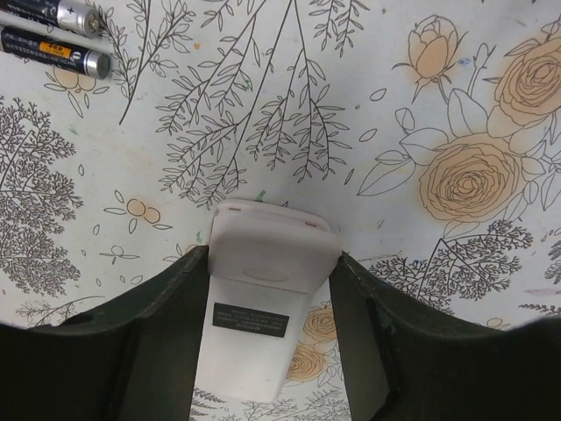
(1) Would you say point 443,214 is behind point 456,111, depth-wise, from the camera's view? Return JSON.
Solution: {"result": true}
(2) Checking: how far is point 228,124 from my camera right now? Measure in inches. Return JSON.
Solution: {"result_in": 5.3}
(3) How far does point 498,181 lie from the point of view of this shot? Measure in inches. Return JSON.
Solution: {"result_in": 5.5}
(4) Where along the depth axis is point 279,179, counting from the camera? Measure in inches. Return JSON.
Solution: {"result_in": 5.8}
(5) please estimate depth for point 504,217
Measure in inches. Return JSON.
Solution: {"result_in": 5.8}
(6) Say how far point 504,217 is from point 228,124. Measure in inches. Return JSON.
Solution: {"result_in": 4.9}
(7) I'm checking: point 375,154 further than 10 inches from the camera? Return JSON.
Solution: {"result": false}
